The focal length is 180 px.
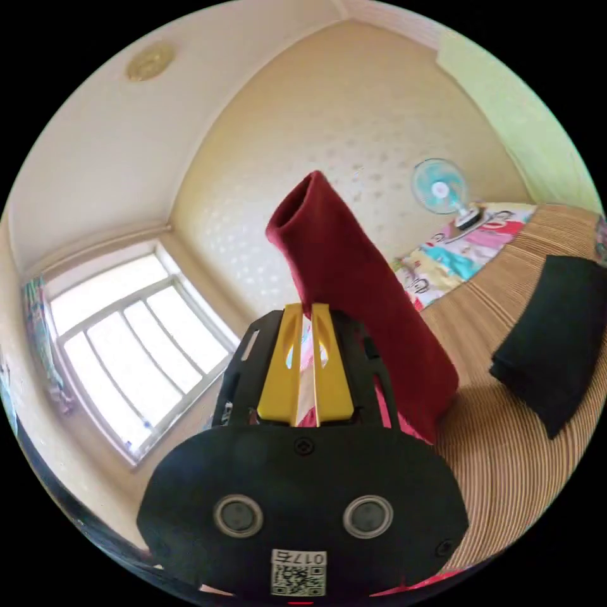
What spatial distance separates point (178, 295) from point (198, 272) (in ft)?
1.46

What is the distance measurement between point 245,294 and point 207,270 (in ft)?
2.40

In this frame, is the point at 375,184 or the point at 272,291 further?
the point at 272,291

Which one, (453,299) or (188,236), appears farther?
(188,236)

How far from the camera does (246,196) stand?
1557 mm

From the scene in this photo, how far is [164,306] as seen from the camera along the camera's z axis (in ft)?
6.40

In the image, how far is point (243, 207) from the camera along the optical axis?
1.63 metres

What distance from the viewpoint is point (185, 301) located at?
2.18 meters

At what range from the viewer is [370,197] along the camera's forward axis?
1176 millimetres

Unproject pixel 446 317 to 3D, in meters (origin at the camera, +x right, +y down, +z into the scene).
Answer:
(0.543, 0.030, 0.529)

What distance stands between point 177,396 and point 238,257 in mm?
1717

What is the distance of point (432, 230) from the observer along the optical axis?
1086 millimetres

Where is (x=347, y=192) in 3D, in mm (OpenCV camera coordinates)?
(369, -957, 1226)

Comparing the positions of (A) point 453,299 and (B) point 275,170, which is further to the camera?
(B) point 275,170

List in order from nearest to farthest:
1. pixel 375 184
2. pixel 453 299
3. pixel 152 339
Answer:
pixel 453 299 → pixel 375 184 → pixel 152 339

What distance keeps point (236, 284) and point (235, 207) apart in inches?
36.48

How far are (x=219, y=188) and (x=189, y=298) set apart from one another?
153.8 centimetres

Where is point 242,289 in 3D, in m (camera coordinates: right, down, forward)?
(-0.756, -0.250, 2.131)

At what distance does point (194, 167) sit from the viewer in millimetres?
1550

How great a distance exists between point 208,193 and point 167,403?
2.42m

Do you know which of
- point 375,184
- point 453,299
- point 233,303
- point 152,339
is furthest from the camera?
point 233,303

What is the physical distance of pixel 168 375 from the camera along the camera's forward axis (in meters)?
1.52

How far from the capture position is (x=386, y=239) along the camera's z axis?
4.227ft
